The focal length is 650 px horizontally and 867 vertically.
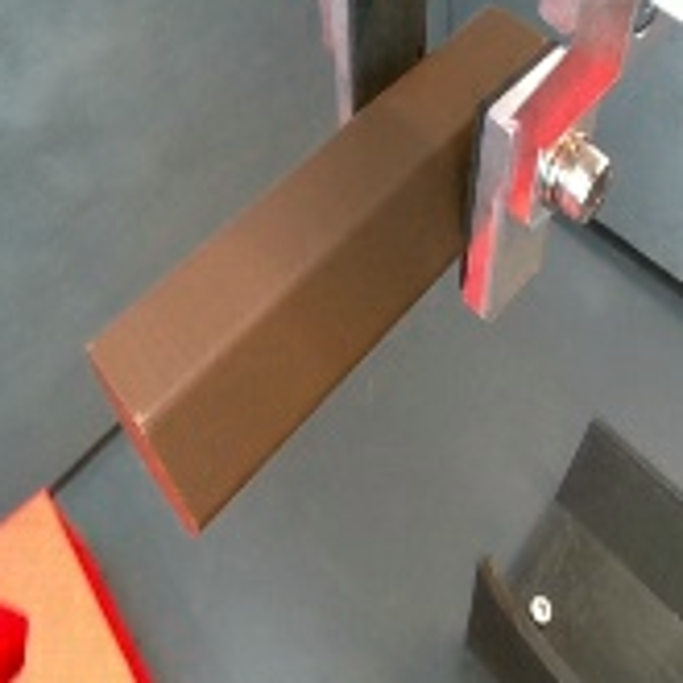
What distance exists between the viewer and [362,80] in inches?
5.77

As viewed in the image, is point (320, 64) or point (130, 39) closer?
point (130, 39)

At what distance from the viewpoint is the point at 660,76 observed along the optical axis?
1.328 ft

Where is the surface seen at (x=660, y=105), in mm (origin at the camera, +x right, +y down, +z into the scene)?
(207, -115, 405)

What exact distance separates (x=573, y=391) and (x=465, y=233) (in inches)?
10.47

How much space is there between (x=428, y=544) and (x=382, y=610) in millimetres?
36

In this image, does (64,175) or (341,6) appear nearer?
(341,6)

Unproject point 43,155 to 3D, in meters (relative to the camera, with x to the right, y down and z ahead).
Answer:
(-0.163, -0.077, 0.369)

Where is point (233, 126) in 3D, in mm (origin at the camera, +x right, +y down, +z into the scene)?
(-67, -102, 416)

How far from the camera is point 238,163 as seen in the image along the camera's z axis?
0.417 meters

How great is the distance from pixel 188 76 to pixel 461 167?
0.304 m

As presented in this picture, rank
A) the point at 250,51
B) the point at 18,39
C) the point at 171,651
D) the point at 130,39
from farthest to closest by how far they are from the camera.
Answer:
the point at 250,51 > the point at 130,39 > the point at 18,39 > the point at 171,651

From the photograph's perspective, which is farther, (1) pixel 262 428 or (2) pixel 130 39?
(2) pixel 130 39

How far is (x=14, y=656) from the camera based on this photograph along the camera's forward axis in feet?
1.049

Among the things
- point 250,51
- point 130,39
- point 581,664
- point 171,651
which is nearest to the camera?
point 581,664

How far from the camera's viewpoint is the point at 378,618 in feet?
1.082

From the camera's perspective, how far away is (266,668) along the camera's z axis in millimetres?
323

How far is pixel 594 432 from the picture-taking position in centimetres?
32.8

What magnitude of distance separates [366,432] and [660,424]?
0.172 m

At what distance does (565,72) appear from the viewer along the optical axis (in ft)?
0.364

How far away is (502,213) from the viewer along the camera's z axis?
0.408ft

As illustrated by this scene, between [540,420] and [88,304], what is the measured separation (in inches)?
10.45

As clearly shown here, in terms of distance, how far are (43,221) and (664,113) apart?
1.245 feet
